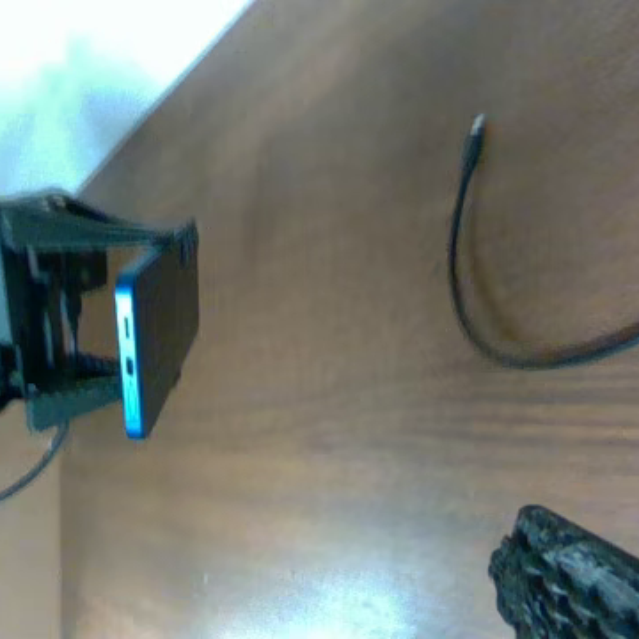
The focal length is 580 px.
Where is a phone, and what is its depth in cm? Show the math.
Location: (158, 281)
Edges: (157, 245), (157, 418)
Span in pixels = 418 - 245 = 173 px
True span ≈ 8.0 cm
Distance from the camera = focal length × true span / span in pixels = 580 × 8.0 / 173 = 26.8 cm
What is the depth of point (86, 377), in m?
0.328
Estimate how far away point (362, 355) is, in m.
0.400
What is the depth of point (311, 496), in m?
0.436
